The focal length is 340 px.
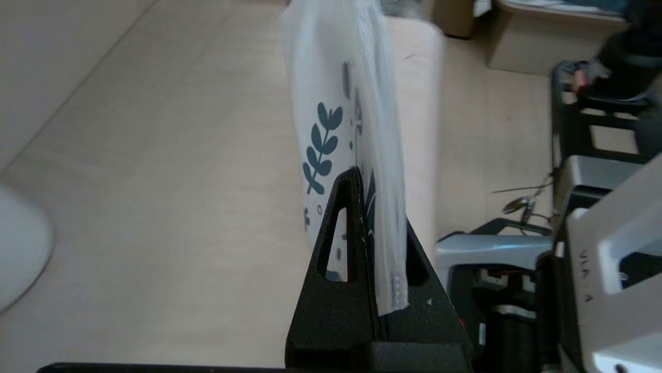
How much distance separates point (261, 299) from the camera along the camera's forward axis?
0.22m

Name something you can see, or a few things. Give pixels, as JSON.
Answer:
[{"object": "bag", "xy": [335, 103]}]

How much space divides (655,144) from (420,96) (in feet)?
1.36

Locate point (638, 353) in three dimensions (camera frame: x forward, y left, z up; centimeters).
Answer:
(31.3, -29.0, -15.2)

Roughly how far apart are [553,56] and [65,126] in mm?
1694

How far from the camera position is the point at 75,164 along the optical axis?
281 millimetres

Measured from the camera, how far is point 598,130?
0.50 metres

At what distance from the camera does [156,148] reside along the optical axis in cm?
29.0

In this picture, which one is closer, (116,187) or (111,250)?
(111,250)

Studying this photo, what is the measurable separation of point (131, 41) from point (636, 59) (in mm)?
653

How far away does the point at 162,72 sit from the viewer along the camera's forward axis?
13.44 inches

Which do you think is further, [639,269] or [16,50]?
[639,269]

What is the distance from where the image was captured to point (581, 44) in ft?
4.39

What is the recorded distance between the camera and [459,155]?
126.9cm

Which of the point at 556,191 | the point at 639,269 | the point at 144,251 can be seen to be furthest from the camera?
the point at 556,191

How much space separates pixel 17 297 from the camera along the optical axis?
0.720 ft

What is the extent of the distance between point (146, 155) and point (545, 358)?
542 millimetres

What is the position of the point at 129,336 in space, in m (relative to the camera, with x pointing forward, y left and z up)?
(0.209, 0.127, -0.091)
